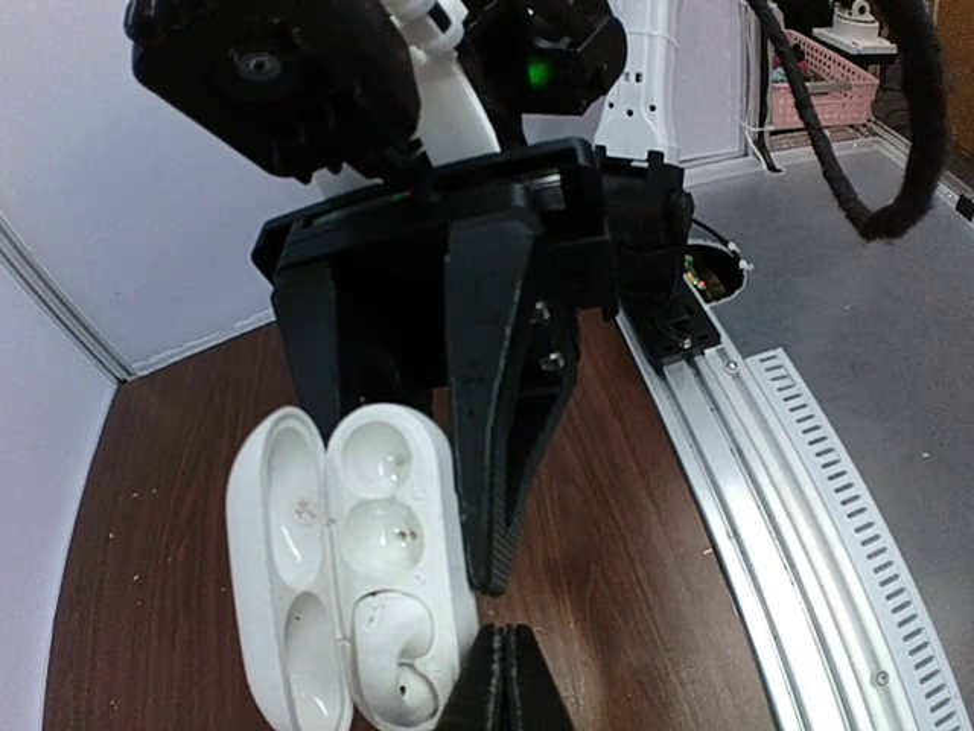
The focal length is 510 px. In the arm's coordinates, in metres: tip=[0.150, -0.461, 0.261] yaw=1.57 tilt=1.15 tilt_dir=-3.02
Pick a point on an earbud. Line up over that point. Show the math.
Earbud: at (393, 623)
Where the gripper would land: (605, 712)
Offset right in the picture ≈ -0.014 m
Offset up in the picture ≈ 0.000 m
Picture right, in the arm's axes = (cos(yaw), sin(yaw)) = (cos(1.57), sin(1.57)) = (0.001, 1.000)
Picture up, in the arm's axes = (-sin(yaw), cos(yaw)) = (-1.000, 0.001)
Move = offset right * picture right + offset up * picture up = -0.014 * (0.001, 1.000) + 0.000 * (-1.000, 0.001) = (0.000, -0.014) m
Goal = tip + move = (0.150, -0.461) + (0.000, -0.014) = (0.150, -0.475) m
Distance to move = sqrt(0.000^2 + (-0.014)^2) = 0.014 m
Lined up already (within 0.02 m)? 0.014 < 0.02, so yes
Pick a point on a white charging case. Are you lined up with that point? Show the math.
White charging case: at (353, 597)
Where the gripper would land: (605, 712)
Offset right in the picture ≈ -0.023 m
Offset up in the picture ≈ 0.005 m
Picture right, in the arm's axes = (cos(yaw), sin(yaw)) = (cos(1.57), sin(1.57)) = (0.001, 1.000)
Picture up, in the arm's axes = (-sin(yaw), cos(yaw)) = (-1.000, 0.001)
Move = offset right * picture right + offset up * picture up = -0.023 * (0.001, 1.000) + 0.005 * (-1.000, 0.001) = (-0.005, -0.023) m
Goal = tip + move = (0.150, -0.461) + (-0.005, -0.023) = (0.145, -0.484) m
Distance to move = sqrt((-0.005)^2 + (-0.023)^2) = 0.024 m
Lined up (within 0.02 m)? 0.024 >= 0.02, so no
